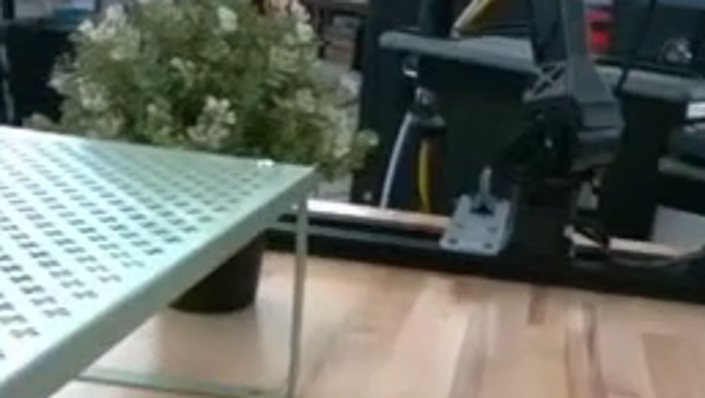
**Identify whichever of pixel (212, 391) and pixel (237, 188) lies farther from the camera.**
pixel (212, 391)

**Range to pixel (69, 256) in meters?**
0.329

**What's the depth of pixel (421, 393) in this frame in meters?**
0.528

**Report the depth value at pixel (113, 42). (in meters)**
0.614

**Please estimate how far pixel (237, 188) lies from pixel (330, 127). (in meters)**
0.204

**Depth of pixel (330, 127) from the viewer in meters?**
0.635

